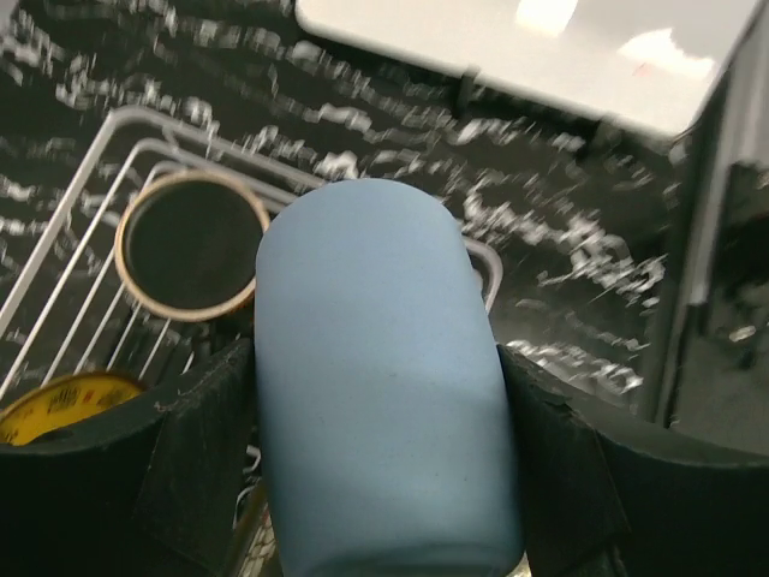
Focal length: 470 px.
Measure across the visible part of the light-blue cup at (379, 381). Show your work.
Actual span: about 6.2 cm
Edges: (258, 391), (501, 372)
Span in pixels = sqrt((501 - 258)^2 + (391 - 372)^2) = 244 px
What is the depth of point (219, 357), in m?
0.124
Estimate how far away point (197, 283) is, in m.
0.305
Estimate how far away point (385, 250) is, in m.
0.125
